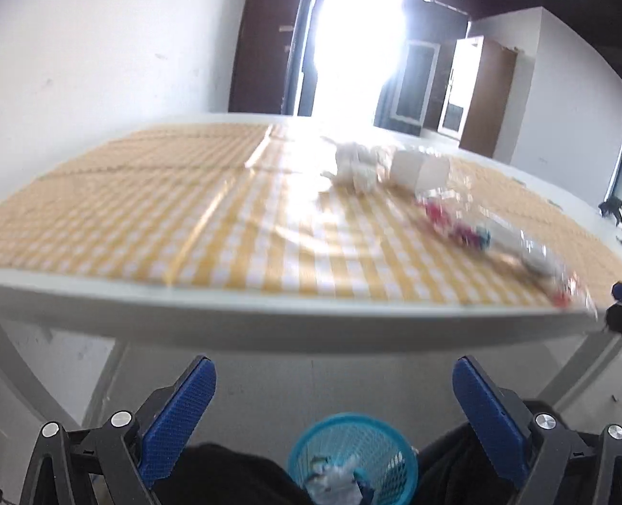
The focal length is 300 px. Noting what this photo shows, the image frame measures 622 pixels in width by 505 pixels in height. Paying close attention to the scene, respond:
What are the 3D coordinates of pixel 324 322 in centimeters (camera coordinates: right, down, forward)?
(0.8, 3.9, 16.3)

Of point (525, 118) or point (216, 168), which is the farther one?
point (525, 118)

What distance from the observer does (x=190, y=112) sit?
1443 mm

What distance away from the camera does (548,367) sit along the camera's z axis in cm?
100.7

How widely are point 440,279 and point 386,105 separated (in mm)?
3507

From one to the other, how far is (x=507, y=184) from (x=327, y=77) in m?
3.25

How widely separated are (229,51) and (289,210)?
7.581 ft

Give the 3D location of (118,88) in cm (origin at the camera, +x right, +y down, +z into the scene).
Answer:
(-62.9, -54.4, 69.4)

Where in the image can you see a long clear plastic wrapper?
[488, 240]

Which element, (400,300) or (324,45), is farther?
(324,45)

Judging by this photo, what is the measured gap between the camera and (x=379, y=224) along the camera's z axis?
0.902 feet

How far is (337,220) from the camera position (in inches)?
10.60

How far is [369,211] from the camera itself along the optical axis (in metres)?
0.30

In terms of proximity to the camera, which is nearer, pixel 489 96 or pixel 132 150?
pixel 132 150

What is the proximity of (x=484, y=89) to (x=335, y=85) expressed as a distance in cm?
186.3

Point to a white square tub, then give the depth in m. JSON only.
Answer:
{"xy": [418, 173], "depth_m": 0.347}

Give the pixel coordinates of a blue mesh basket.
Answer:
(352,470)

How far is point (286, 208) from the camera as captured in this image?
11.02 inches

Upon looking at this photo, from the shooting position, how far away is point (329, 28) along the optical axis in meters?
2.86

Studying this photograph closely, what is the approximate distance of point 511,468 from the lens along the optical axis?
51mm
